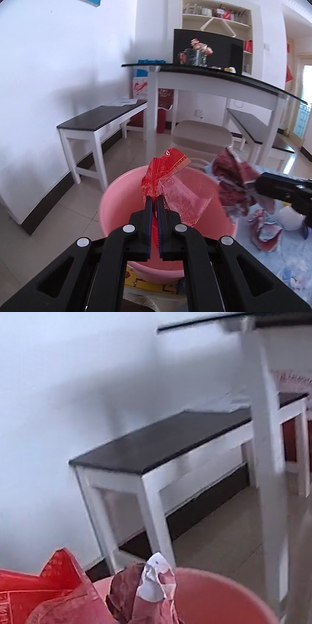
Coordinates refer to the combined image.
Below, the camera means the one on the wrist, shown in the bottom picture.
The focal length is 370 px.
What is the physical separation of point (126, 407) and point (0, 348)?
1.497 ft

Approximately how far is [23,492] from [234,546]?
765mm

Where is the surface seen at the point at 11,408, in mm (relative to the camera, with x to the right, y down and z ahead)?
(-374, -173, 918)

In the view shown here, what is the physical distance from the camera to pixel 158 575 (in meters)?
0.133

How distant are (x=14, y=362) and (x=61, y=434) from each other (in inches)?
9.97

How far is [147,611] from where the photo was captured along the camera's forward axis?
12.5 centimetres

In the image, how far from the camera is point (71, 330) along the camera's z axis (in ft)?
3.337

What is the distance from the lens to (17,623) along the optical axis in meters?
0.182

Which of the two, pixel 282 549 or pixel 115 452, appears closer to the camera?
pixel 282 549

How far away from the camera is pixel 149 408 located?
1267mm

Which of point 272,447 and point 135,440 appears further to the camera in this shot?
point 135,440

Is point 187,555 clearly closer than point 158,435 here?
No

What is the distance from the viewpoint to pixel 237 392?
1.563m

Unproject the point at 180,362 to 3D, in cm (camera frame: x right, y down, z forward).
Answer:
(8.9, -40.2, 134.6)

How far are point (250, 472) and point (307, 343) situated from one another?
3.986 ft

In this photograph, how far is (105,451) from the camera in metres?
1.071

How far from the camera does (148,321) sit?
1.217 m

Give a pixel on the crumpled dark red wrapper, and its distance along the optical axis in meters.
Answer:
(149, 612), 0.125 meters
